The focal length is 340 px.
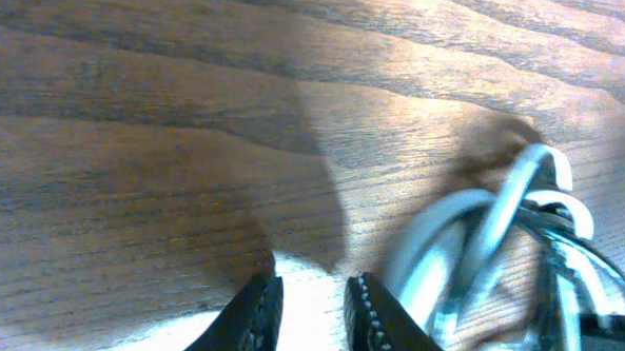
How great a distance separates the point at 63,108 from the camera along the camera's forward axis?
6.8 cm

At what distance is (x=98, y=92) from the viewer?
70 millimetres

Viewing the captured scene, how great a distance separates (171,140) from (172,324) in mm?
49

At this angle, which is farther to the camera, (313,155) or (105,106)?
(313,155)

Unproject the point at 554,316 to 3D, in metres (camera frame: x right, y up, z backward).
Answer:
(0.111, -0.065, -0.155)

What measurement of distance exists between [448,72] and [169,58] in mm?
78

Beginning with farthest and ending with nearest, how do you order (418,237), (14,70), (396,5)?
(418,237), (396,5), (14,70)

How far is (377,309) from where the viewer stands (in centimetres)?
7.2

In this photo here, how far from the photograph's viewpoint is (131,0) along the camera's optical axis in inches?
2.66

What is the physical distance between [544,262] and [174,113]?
16.2 centimetres

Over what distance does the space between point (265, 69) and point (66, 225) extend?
0.184ft

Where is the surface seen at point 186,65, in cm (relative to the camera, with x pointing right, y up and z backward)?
(-2.8, 2.4, -7.5)

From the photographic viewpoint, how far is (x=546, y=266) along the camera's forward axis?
0.498ft

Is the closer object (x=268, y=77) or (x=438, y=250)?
(x=268, y=77)

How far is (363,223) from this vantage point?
0.106 meters

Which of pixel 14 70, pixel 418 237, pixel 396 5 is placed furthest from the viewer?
pixel 418 237

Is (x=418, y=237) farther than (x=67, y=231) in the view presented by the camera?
Yes

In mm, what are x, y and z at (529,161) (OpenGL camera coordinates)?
(80, 5, -125)

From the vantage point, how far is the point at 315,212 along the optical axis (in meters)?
0.098

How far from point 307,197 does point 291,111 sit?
2.4 cm

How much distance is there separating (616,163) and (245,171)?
0.549 feet

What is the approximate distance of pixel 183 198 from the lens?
83 millimetres

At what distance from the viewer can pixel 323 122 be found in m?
0.091
